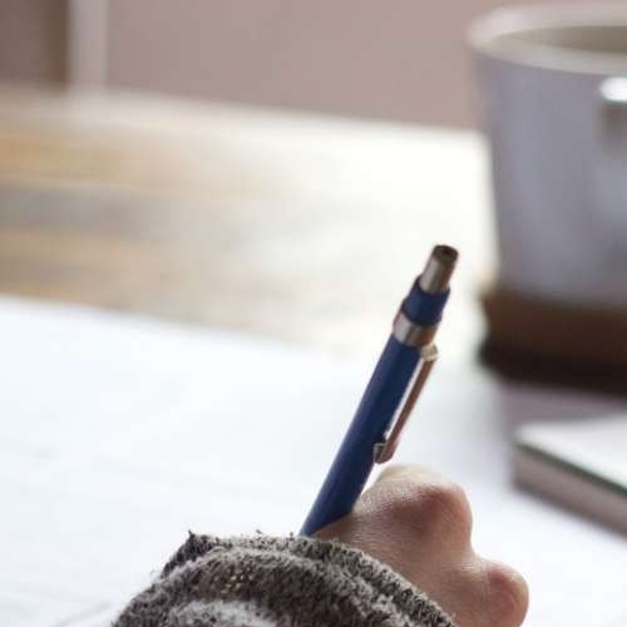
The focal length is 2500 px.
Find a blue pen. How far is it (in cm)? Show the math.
Position in the image: (386, 393)
Edge pixels: (306, 536), (452, 247)
Size in the image = √((452 − 306)² + (536 − 247)²) = 324 px
True size ≈ 8.5 cm
Depth = focal length × true size / size in the image = 2500 × 8.5 / 324 = 65.6 cm
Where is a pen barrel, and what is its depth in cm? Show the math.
Position in the image: (364, 435)
Edge pixels: (309, 536), (409, 345)
Size in the image = √((409 − 309)² + (536 − 345)²) = 216 px
True size ≈ 5.7 cm
Depth = focal length × true size / size in the image = 2500 × 5.7 / 216 = 66.0 cm
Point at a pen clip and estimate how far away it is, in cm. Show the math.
Position in the image: (408, 405)
Edge pixels: (380, 462), (434, 345)
Size in the image = √((434 − 380)² + (462 − 345)²) = 129 px
True size ≈ 3.4 cm
Depth = focal length × true size / size in the image = 2500 × 3.4 / 129 = 65.9 cm
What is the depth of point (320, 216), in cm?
138.1
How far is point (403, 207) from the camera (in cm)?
140.1
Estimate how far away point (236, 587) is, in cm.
62.1
